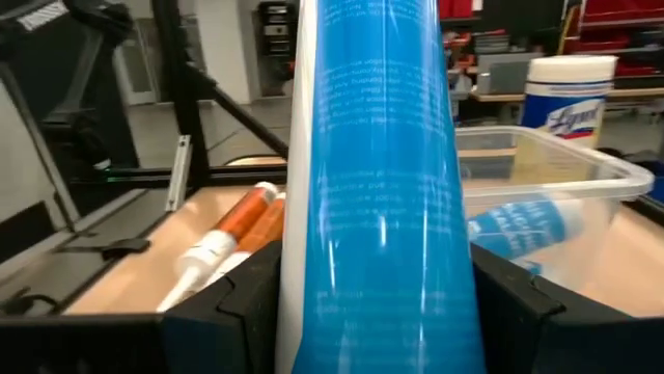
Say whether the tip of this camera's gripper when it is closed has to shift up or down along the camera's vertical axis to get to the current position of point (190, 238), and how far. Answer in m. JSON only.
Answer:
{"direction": "down", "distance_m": 0.052}

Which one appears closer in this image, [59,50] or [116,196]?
[59,50]

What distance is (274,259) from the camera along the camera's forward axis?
8.3 centimetres

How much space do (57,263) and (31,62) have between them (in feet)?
4.18

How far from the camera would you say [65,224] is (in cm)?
235.3

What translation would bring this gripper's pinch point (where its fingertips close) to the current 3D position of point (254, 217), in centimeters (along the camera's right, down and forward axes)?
(-11.9, 2.0, 34.7)

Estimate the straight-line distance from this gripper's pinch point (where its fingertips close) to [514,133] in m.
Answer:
0.34

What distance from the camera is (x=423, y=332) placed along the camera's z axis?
63 millimetres

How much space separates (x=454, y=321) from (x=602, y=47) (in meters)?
4.70

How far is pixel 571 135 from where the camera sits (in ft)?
1.58

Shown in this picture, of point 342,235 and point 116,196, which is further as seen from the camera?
point 116,196

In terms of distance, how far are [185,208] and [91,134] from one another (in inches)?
11.16

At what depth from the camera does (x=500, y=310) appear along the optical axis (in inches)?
2.74

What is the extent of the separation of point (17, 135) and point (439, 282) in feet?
9.34

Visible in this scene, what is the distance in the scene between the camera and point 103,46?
2.083 feet

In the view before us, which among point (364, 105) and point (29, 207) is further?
point (29, 207)

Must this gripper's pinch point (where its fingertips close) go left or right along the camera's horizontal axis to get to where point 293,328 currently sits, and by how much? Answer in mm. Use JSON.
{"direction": "left", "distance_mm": 19}

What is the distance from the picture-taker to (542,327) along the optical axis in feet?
0.19

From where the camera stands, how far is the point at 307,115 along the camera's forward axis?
0.276 feet

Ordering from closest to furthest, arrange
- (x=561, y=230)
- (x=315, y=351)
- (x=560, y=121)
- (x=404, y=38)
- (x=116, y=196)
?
(x=315, y=351)
(x=404, y=38)
(x=561, y=230)
(x=560, y=121)
(x=116, y=196)

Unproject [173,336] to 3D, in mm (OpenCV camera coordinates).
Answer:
(-18, 17, 38)

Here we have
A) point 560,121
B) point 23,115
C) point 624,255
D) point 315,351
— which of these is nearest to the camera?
point 315,351

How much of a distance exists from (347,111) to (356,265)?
0.04m

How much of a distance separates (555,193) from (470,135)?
0.17 m

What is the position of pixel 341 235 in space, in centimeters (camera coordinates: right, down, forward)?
(0.1, 0.9, 6.9)

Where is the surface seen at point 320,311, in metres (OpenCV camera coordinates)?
(-0.003, 0.024, 0.066)

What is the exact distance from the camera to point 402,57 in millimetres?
83
